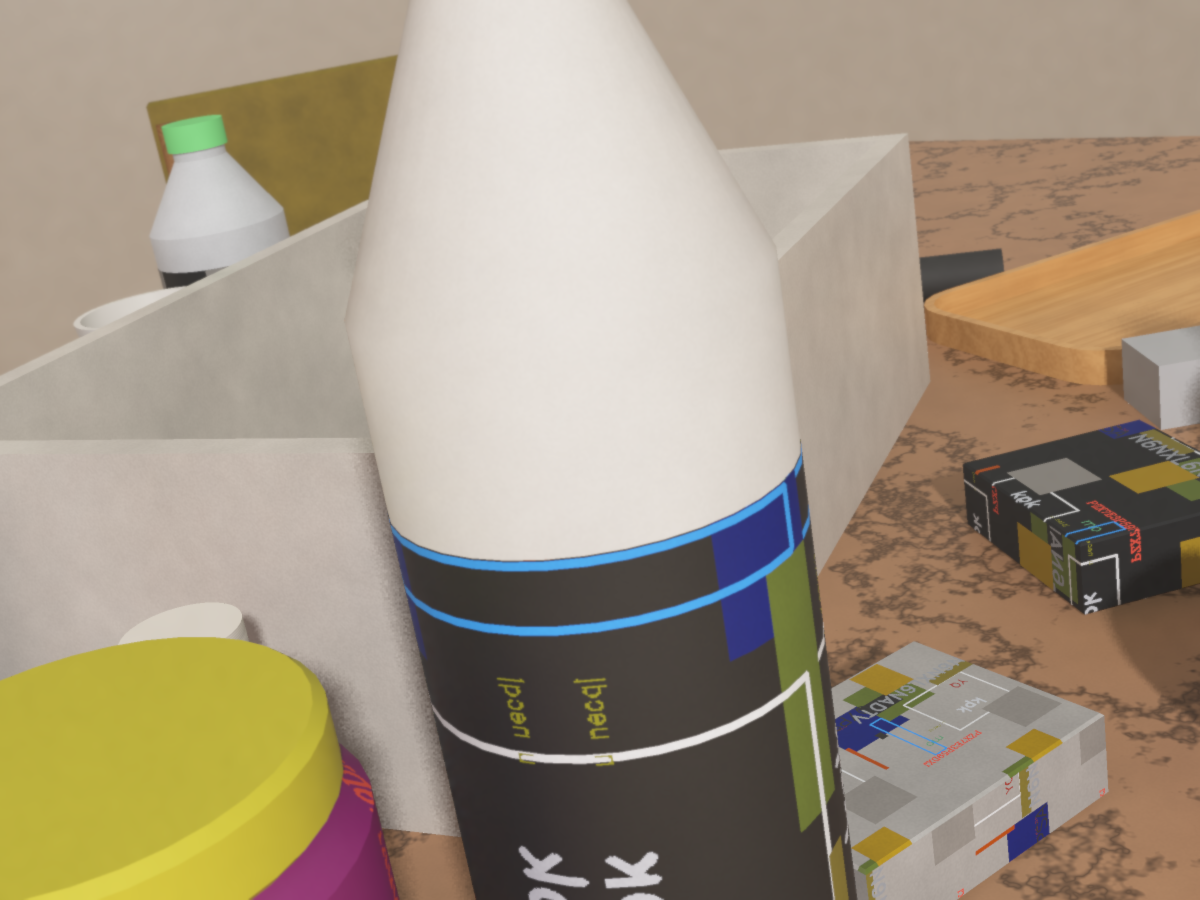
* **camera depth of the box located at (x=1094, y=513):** 0.514 meters.
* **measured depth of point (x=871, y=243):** 0.635 meters.
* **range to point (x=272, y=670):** 0.253 meters.
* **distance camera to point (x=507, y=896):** 0.281 meters.
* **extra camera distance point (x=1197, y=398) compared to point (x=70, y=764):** 0.399 meters.
